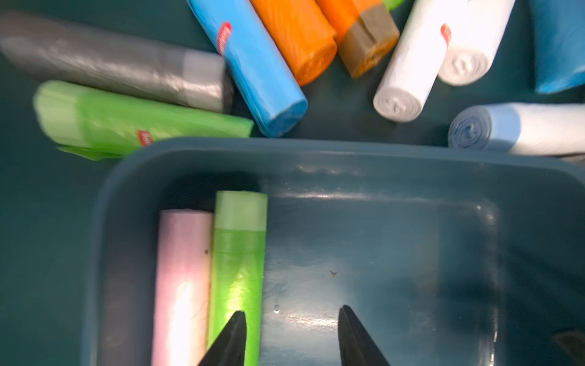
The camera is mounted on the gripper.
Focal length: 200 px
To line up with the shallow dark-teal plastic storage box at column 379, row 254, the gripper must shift right.
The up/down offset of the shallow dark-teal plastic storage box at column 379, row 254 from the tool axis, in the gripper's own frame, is 2.0 inches down.
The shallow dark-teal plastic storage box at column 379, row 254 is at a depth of 7.9 inches.
